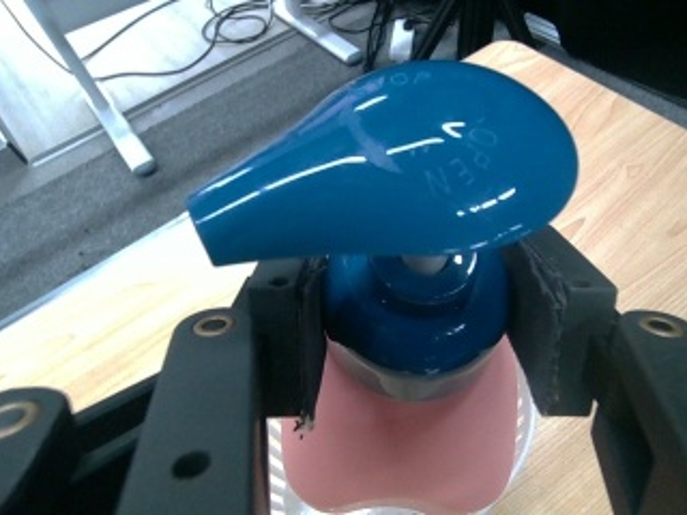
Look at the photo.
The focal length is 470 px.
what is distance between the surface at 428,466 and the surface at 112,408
2.6 inches

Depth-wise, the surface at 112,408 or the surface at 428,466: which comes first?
the surface at 112,408

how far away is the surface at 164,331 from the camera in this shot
13.7 inches

